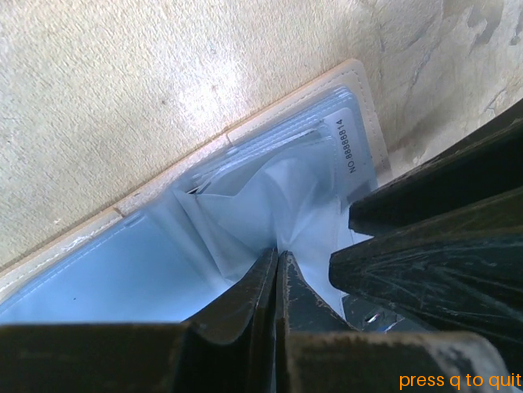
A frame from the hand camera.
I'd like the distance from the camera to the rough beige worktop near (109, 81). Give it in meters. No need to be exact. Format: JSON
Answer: {"estimate_m": 0.10}
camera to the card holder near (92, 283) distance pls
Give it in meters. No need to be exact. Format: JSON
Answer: {"estimate_m": 0.13}
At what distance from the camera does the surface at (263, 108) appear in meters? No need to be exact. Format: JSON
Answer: {"estimate_m": 0.13}
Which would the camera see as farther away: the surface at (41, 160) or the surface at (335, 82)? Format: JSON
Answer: {"estimate": "surface at (335, 82)"}
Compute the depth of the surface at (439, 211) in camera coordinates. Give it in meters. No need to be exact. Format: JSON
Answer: {"estimate_m": 0.12}
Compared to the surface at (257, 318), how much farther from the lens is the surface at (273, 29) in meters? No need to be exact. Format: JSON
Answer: {"estimate_m": 0.04}
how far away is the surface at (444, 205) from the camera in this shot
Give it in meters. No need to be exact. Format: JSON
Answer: {"estimate_m": 0.11}
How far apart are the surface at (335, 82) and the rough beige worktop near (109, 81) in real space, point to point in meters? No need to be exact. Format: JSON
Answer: {"estimate_m": 0.07}
